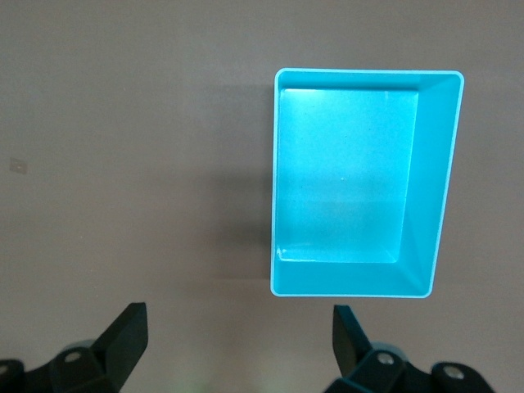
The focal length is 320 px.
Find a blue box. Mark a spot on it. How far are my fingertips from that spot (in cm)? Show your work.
Where the fingertips would meet: at (243, 313), depth ≈ 16.4 cm
Blue box: at (364, 141), depth ≈ 51.4 cm
Forward = object depth - fingertip depth = 51.4 - 16.4 = 35.0 cm
Right of the fingertips ≈ 17.4 cm
Down from the fingertips ≈ -15.2 cm
Distance = √(forward² + right² + down²) = √(35.0² + 17.4² + (-15.2)²) = 41.9 cm
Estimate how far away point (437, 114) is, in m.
0.448
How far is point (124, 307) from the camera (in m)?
0.591
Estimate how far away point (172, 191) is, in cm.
53.7
